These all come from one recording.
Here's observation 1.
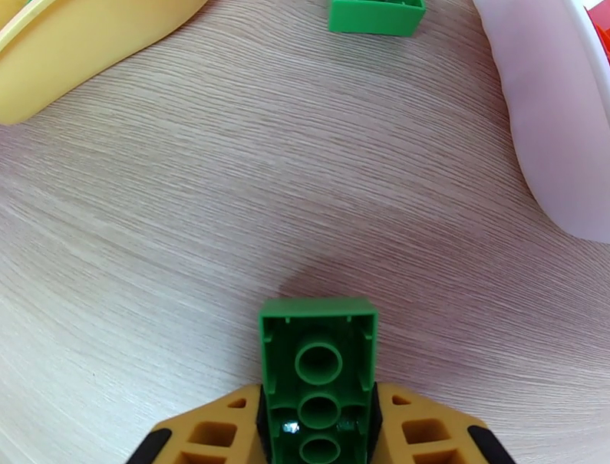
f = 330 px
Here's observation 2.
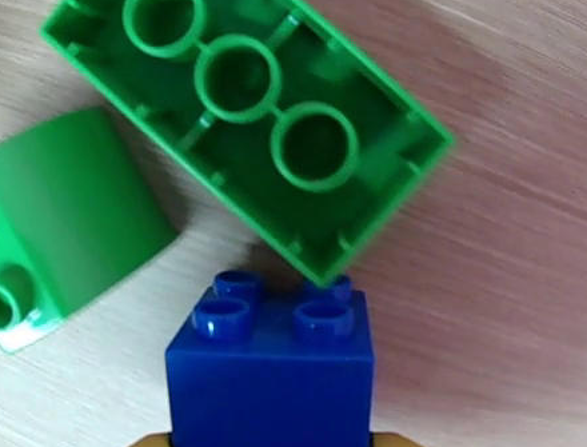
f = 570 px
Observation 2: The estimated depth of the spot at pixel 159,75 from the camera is 94 millimeters.
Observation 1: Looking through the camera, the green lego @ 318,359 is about 87 millimeters away.
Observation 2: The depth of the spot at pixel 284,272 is 111 millimeters.
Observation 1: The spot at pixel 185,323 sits 104 millimeters from the camera.
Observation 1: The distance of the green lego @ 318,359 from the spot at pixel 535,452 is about 151 millimeters.
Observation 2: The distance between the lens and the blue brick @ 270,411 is 81 millimeters.
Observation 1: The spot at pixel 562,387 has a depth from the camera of 105 millimeters.
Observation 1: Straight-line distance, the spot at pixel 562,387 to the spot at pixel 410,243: 120 millimeters.
